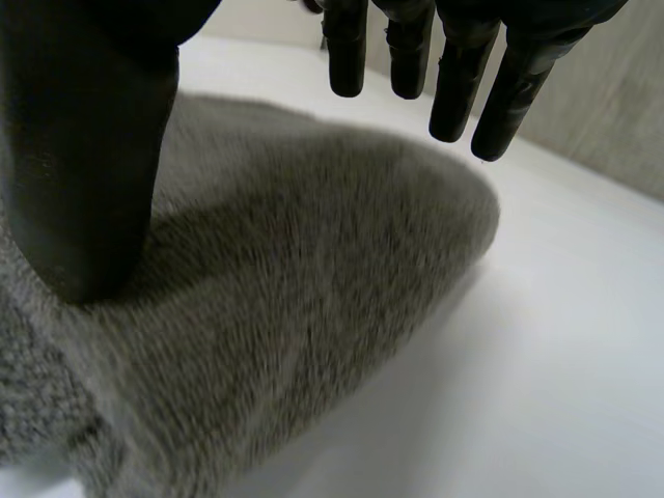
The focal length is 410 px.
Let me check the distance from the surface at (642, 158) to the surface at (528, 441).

54.0 centimeters

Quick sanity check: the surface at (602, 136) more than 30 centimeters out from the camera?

yes

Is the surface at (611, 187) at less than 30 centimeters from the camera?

no

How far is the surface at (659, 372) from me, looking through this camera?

21.7 centimeters

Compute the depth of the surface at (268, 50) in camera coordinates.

76.0 centimeters

